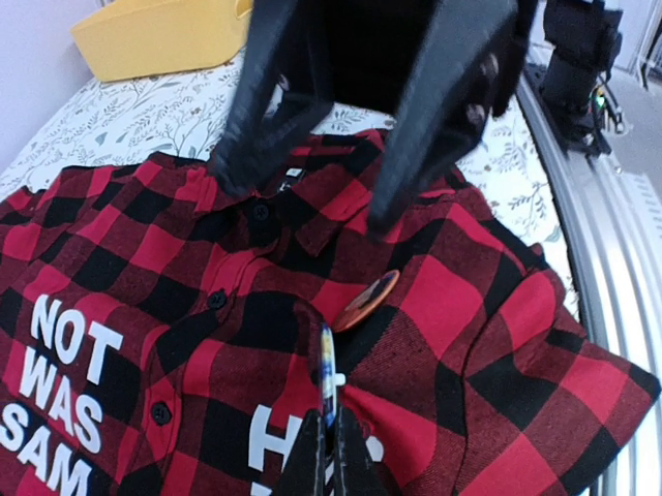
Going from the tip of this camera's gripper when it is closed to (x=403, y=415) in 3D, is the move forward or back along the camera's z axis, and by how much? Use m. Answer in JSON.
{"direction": "forward", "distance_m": 0.020}

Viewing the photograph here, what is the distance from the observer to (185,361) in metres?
0.170

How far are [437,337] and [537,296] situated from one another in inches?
2.82

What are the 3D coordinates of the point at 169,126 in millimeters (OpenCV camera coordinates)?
(-184, -135, 365)

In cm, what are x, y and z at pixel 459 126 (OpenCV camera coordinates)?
(4.5, -4.0, 11.1)

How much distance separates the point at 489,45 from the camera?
0.078 m

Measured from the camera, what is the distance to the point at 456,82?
7.7 cm

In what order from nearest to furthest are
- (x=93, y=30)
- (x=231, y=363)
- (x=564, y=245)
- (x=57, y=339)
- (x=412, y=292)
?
1. (x=412, y=292)
2. (x=231, y=363)
3. (x=57, y=339)
4. (x=564, y=245)
5. (x=93, y=30)

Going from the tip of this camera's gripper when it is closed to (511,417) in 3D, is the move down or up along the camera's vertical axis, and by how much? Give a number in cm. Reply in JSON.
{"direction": "down", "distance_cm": 2.3}

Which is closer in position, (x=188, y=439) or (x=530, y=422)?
(x=530, y=422)

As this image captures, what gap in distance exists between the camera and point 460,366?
0.479 feet

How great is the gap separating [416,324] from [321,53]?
11.2cm

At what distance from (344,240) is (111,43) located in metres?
0.483

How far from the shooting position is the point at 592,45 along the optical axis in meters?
0.246

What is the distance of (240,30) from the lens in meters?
0.437

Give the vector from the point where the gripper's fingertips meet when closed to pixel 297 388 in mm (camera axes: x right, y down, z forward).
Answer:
(-14, 14, 57)

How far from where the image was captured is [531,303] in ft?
0.542

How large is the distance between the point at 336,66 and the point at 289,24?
4.5 centimetres

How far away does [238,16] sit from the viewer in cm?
41.7

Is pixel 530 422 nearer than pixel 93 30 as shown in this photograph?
Yes

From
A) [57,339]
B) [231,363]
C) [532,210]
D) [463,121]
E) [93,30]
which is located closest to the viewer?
[463,121]

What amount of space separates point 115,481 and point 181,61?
49.7cm

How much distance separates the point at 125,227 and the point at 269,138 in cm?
21.3

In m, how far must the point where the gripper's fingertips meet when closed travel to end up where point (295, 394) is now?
0.060

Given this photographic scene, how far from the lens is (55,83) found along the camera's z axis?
45.2cm

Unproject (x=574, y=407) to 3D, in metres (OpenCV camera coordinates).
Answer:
(0.118, 0.079, 0.127)

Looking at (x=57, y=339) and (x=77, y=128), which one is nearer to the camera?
(x=57, y=339)
